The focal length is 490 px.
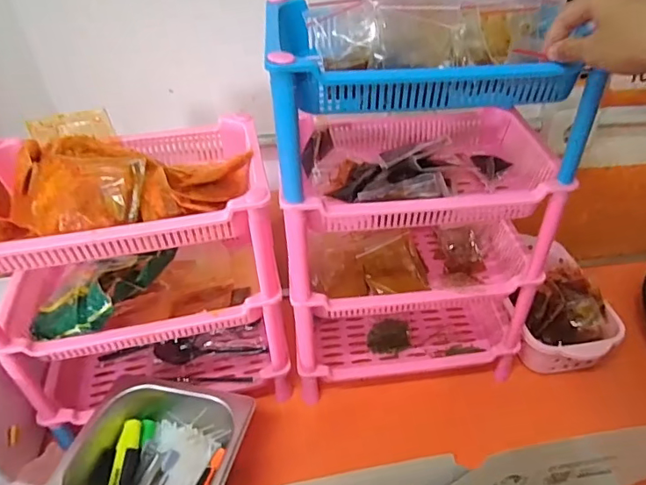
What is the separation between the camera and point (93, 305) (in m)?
0.539

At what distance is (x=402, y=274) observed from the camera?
632 millimetres

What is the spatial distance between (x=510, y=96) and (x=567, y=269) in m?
0.445

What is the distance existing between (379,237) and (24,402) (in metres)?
0.461

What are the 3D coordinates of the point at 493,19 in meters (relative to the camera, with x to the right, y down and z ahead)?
(0.166, -0.216, 0.461)

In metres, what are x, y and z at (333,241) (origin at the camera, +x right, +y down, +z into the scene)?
(0.014, -0.002, 0.605)

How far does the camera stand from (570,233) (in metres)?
1.007

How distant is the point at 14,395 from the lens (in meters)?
0.589

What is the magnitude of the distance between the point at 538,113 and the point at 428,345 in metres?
0.415

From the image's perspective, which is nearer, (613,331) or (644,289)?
(613,331)

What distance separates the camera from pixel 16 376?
570mm

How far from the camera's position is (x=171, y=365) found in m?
0.722

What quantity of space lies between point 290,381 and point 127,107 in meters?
0.468

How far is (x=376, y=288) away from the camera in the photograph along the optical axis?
63.2 cm

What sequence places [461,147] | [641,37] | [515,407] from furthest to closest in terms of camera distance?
[515,407]
[461,147]
[641,37]

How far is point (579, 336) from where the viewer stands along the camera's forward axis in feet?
2.261

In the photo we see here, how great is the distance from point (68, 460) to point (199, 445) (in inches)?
5.44

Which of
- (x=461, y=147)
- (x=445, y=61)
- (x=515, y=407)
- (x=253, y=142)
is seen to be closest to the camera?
(x=445, y=61)

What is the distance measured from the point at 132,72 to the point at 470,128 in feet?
1.582

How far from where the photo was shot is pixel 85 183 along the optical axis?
49.7 cm

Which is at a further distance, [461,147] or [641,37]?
[461,147]

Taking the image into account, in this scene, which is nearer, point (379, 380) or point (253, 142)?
point (253, 142)

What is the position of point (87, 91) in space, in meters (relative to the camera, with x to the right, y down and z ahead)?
(-0.334, -0.216, 0.721)
